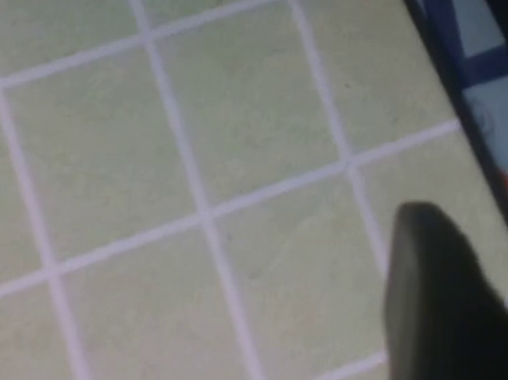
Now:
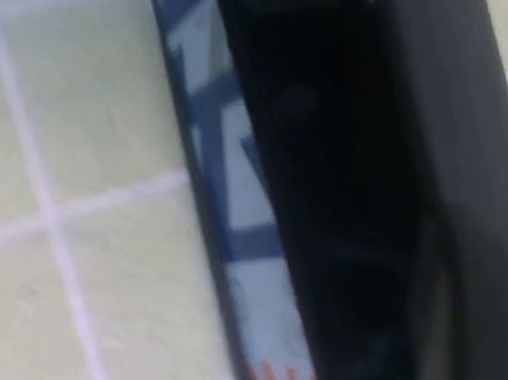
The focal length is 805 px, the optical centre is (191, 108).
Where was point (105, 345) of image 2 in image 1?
[346, 96]
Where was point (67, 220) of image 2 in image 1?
out of view
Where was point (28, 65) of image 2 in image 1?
out of view
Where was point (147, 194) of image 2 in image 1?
out of view
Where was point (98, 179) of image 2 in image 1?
out of view
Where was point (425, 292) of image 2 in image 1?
on the gripper
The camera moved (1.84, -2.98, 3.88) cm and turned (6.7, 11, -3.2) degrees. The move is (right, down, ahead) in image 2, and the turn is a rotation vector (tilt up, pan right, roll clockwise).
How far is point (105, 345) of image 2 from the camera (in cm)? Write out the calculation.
Match in image 1: (346, 96)
Lens distortion: small
With the camera's turn undone = (346, 96) rotated by (-6.7, -11, 3.2) degrees = (188, 194)
Parallax in y = 194 - 345 = -151 px
Pixels from centre = 194 - 108 = 86 px
Depth = (focal length · move down - pixels from centre · move ahead) / parallax = (805 · (-2.98) - 86 · 3.88) / (-151) = (-2398.9 - 333.68) / (-151) = -2732.58 / (-151) = 18.1 cm
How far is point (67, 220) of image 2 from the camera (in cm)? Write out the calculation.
Match in image 1: out of view, so can't triangulate
Depth by eye ≈ 18.5 cm
